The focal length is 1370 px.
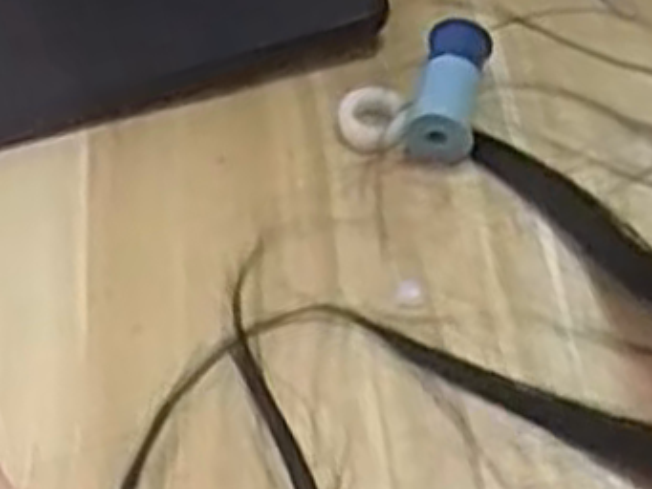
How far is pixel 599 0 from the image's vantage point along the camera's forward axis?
1.638 feet

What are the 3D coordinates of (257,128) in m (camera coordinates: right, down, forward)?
(-0.023, -0.039, 0.461)

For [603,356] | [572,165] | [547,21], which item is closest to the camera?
[603,356]

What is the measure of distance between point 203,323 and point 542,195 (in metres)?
0.116

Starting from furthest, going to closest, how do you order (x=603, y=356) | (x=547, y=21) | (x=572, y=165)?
(x=547, y=21) > (x=572, y=165) > (x=603, y=356)

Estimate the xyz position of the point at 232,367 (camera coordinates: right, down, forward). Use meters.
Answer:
(-0.027, 0.035, 0.398)

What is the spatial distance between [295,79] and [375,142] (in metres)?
0.043

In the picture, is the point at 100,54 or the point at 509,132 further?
the point at 100,54

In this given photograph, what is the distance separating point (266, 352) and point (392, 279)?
46 mm

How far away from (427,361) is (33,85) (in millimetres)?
206

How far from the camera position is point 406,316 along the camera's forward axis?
41.1cm

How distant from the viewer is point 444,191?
44.2cm

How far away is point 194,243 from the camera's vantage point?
1.407 ft

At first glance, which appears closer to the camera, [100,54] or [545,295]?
[545,295]

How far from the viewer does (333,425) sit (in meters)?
0.387

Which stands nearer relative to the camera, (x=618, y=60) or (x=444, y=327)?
(x=444, y=327)

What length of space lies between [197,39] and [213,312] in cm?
15.6

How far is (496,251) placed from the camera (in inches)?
16.85

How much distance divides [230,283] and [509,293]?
0.278 feet

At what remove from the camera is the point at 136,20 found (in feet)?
1.705

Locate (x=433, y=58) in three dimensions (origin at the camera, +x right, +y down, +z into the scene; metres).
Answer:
(0.036, -0.063, 0.460)

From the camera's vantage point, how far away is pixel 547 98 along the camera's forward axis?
46.8cm

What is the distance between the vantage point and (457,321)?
1.347ft
